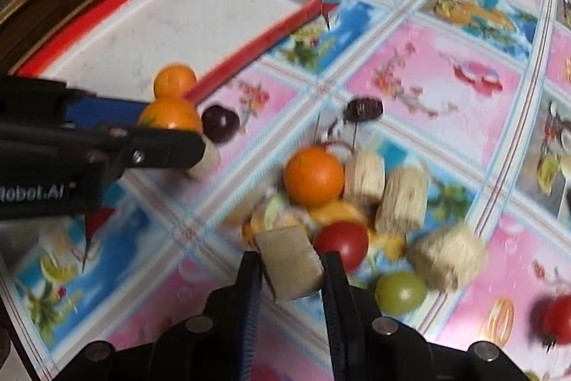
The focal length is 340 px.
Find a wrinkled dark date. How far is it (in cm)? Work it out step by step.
Position in the image: (360, 110)
Opposite edges: (344, 111), (383, 108)
Size in pixels = sqrt((383 - 344)^2 + (111 - 108)^2) = 39 px
True size: about 2.7 cm
Distance = focal length * true size / size in pixels = 340 * 2.7 / 39 = 23.5 cm
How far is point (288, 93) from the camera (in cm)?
25.2
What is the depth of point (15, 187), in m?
0.065
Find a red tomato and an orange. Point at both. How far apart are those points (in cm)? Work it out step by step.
Red tomato: at (345, 238), depth: about 16.7 cm
Orange: at (312, 174), depth: about 18.2 cm
Offset in the image plane: about 3.6 cm
Depth offset = 18.2 - 16.7 = 1.5 cm
Distance = sqrt(offset in the image plane^2 + depth offset^2) = sqrt(3.6^2 + 1.5^2) = 3.9 cm
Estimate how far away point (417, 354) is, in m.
0.065
